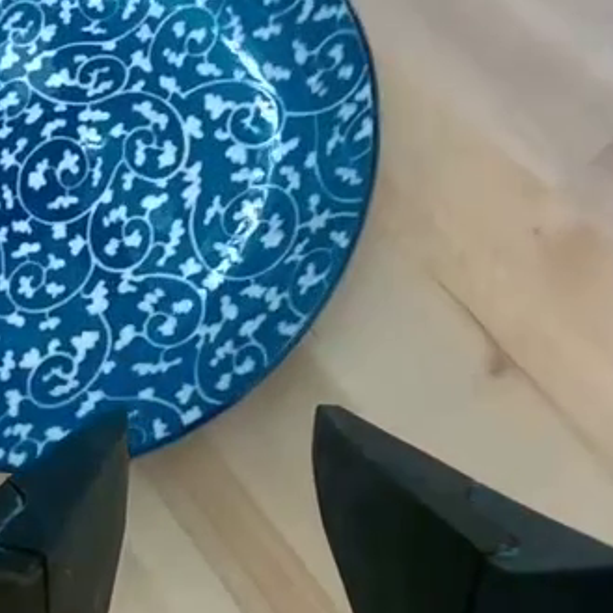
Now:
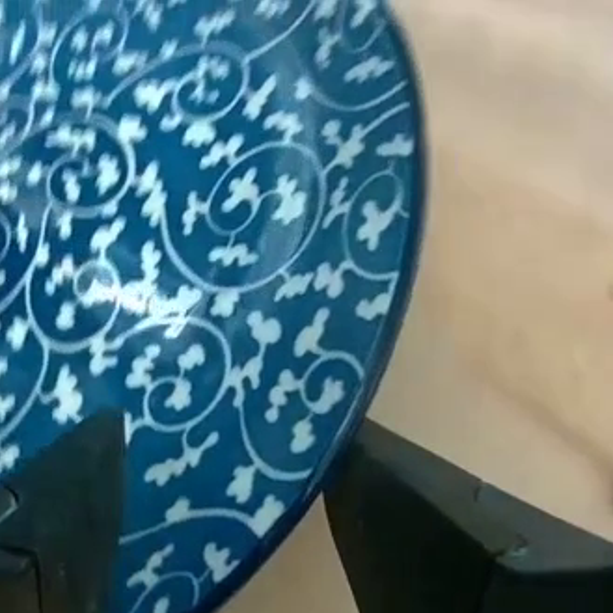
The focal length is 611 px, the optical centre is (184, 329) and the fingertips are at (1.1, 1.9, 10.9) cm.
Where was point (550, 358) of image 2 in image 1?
[479, 270]
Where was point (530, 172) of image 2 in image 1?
[496, 132]
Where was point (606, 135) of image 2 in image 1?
[568, 116]
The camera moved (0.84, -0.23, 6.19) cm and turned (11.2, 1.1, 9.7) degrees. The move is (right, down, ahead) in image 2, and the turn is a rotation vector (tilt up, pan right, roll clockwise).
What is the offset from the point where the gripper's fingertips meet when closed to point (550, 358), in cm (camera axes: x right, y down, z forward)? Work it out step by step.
In image 1: (479, 270)
Lens distortion: small
Corrected for the turn = (479, 270) rotated by (-11.2, -1.1, -9.7) degrees = (459, 342)
Disparity in x = 459 - 550 = -91 px
Pixels from centre = 459 - 184 = 275 px
Depth = (focal length * move right - pixels from centre * move ahead) / disparity = (611 * 0.84 - 275 * 6.19) / (-91) = (513.24 - 1702.25) / (-91) = -1189.01 / (-91) = 13.1 cm
Right of the camera = (x - centre x) * depth / focal length = (550 - 184) * 13.1 / 611 = 7.8 cm
Down from the camera = (y - centre y) * depth / focal length = (358 - 329) * 13.1 / 611 = 0.6 cm
Offset = (right, down, depth) - fingertips = (7.8, 0.6, 13.1) - (1.1, 1.9, 10.9) = (6.7, -1.3, 2.2) cm
Would the fingertips close on that exact spot? no
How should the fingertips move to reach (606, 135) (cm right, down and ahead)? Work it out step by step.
In image 1: (568, 116)
Lens distortion: small
Corrected for the turn = (568, 116) rotated by (-11.2, -1.1, -9.7) degrees = (503, 188)
Disparity in x = 503 - 606 = -103 px
Pixels from centre = 503 - 184 = 319 px
Depth = (focal length * move right - pixels from centre * move ahead) / disparity = (611 * 0.84 - 319 * 6.19) / (-103) = (513.24 - 1974.61) / (-103) = -1461.37 / (-103) = 14.2 cm
Right of the camera ~ 10.0 cm
Down from the camera ~ -4.6 cm
Offset = (right, down, depth) - fingertips = (10.0, -4.6, 14.2) - (1.1, 1.9, 10.9) = (8.9, -6.5, 3.3) cm
Would the fingertips close on that exact spot? no
